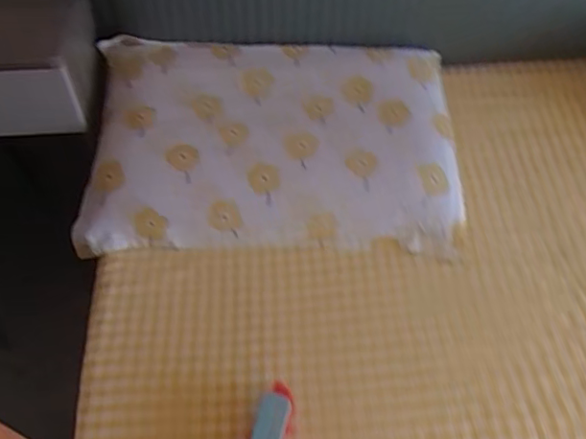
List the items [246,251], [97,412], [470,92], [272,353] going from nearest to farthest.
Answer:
[97,412], [272,353], [246,251], [470,92]

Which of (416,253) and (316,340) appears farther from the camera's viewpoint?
(416,253)

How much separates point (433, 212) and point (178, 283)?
1.454ft

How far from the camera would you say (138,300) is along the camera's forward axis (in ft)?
2.988

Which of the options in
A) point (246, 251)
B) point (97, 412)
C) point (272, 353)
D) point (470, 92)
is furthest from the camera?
point (470, 92)

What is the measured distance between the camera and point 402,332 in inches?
35.14

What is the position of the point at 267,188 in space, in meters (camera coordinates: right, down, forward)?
(-0.044, -0.052, 0.964)

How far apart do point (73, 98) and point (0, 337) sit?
0.591 metres

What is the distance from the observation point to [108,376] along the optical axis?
2.734 feet

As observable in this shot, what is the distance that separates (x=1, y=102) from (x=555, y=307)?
0.957 m

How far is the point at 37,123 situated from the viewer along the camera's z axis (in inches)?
38.84

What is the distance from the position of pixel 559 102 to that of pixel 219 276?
2.466ft

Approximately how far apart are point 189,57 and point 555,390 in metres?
0.794

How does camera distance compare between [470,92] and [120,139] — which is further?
[470,92]

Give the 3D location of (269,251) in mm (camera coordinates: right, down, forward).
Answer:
(-41, 54, 976)

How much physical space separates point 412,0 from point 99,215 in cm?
81.9

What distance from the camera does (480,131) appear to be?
1117mm

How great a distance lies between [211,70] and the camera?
3.373ft

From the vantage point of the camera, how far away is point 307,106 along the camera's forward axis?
40.92 inches

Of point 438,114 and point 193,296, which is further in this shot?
point 438,114

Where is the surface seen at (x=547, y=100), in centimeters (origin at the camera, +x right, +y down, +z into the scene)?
(50.0, -23.6, 117.3)

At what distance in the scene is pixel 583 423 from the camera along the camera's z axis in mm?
816

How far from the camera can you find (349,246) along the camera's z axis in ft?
3.211
